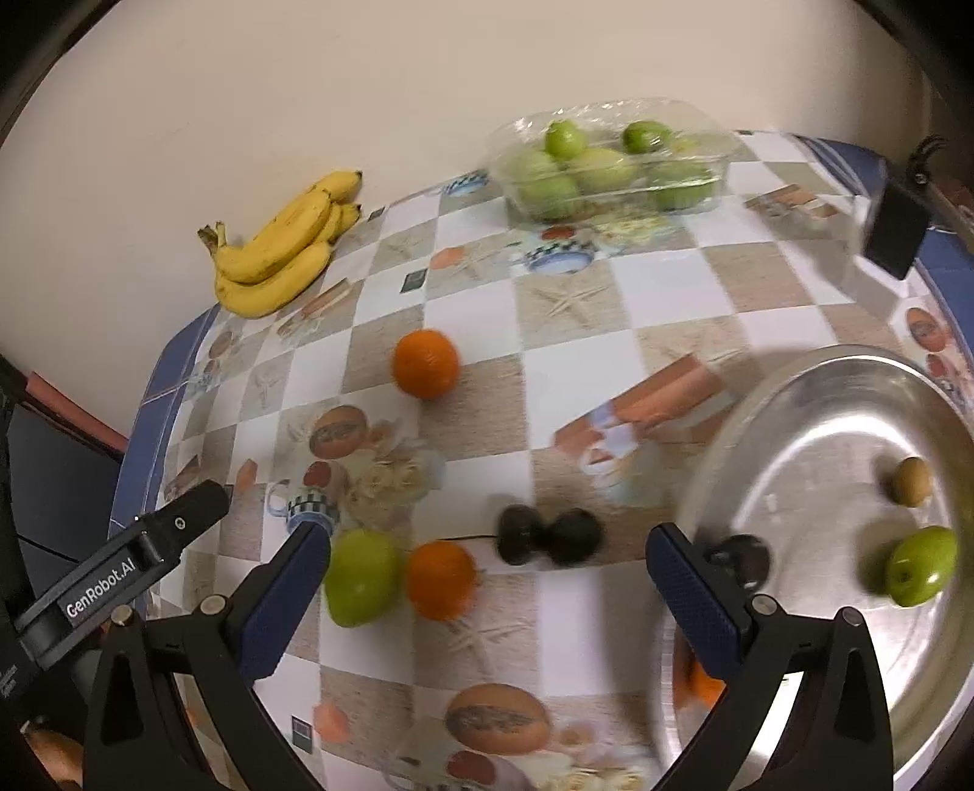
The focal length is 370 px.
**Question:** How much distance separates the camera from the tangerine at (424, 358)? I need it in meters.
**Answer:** Maybe 0.199 m.

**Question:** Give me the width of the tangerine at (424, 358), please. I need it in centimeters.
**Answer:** 3.8 cm or so.

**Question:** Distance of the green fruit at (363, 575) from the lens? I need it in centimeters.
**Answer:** Depth: 15.8 cm.

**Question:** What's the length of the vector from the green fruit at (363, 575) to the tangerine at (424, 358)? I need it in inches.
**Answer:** Straight line: 4.6 in.

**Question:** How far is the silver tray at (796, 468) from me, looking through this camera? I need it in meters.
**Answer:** That's 0.132 m.

